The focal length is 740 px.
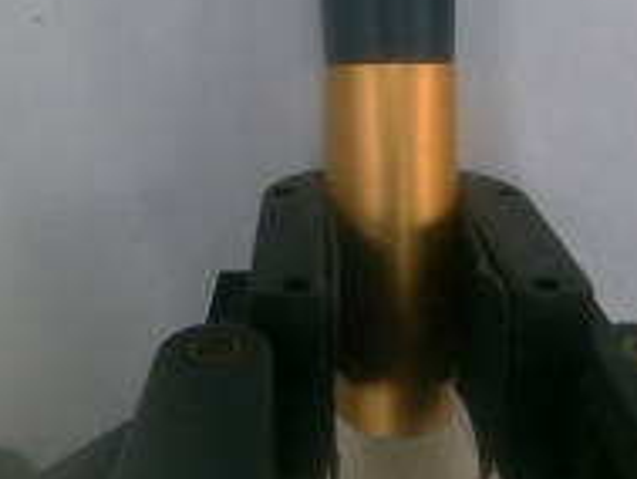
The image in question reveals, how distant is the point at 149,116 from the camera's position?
10.5 centimetres

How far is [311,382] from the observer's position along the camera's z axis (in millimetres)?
70

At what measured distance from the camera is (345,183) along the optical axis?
0.257 feet

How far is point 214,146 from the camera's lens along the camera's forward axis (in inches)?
4.18

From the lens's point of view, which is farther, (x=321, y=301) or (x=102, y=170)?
(x=102, y=170)

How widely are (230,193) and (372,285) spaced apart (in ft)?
0.119

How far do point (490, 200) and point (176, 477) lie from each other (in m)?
0.046

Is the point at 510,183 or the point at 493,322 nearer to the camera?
the point at 493,322

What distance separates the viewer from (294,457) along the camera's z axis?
0.237 feet

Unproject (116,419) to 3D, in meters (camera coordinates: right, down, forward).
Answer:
(-0.032, 0.029, 0.119)

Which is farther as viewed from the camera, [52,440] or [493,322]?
[52,440]

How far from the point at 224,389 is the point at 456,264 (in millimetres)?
31

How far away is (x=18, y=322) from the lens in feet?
0.378

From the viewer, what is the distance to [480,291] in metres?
0.074

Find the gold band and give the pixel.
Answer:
(385,224)

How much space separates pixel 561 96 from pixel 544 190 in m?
0.014

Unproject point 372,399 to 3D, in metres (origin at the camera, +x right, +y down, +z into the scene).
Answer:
(0.006, 0.017, 0.081)

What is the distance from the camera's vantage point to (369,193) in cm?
7.7
